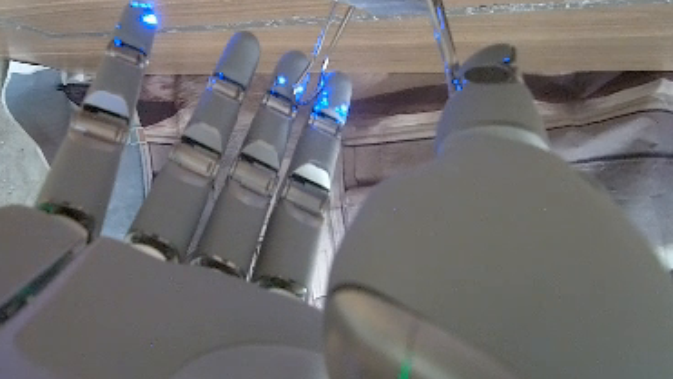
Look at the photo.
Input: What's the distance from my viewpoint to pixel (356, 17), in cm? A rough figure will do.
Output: Around 32 centimetres.
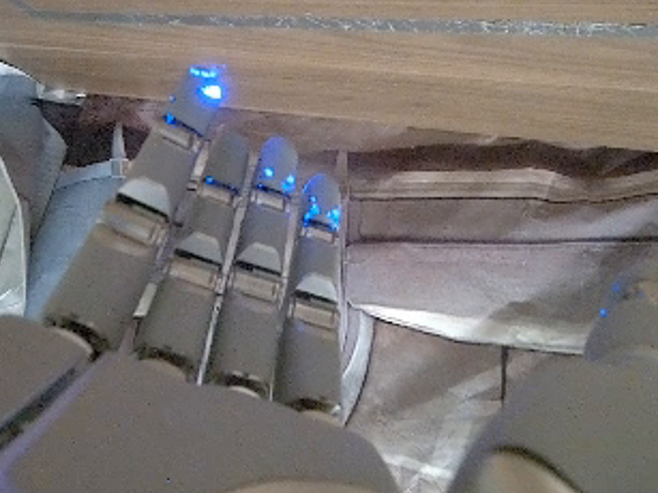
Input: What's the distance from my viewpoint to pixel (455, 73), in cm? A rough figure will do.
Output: Around 43 centimetres.
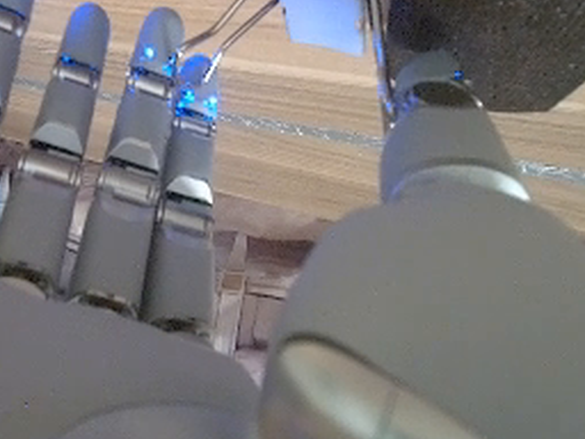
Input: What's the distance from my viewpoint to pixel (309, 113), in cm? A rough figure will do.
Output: Around 31 centimetres.
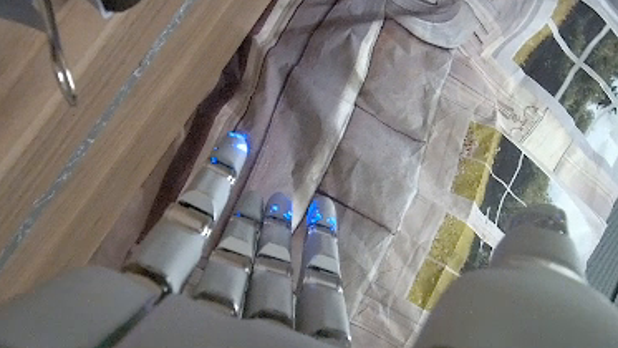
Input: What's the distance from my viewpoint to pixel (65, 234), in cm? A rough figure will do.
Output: Around 38 centimetres.
